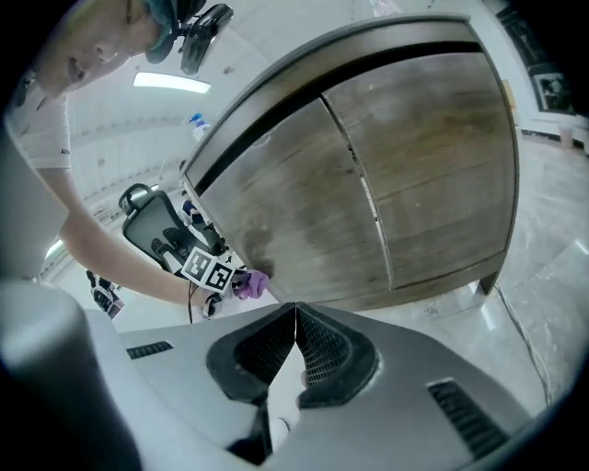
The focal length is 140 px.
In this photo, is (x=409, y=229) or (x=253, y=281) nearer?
(x=409, y=229)

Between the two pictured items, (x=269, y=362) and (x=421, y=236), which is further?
(x=421, y=236)

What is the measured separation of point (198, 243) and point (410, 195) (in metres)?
1.138

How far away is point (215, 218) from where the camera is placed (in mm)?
356

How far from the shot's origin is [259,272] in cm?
40.9

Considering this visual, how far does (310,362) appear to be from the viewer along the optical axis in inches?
3.25

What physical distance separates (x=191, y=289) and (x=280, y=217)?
24.8cm

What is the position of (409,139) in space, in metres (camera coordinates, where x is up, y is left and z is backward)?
(0.153, -0.180, -0.160)

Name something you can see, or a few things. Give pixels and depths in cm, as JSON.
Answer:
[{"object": "cloth", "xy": [255, 282], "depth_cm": 40.0}]

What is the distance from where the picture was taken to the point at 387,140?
17.3 centimetres

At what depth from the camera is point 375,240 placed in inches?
10.53

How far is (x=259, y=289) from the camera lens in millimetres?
406

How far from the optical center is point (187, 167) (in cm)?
29.2

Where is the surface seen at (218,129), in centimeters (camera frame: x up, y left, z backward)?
(22.1, 16.2, -22.7)

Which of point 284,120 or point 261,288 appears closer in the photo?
point 284,120

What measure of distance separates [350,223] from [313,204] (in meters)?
0.081

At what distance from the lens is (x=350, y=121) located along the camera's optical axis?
0.176 metres

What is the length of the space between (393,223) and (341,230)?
10.4 centimetres
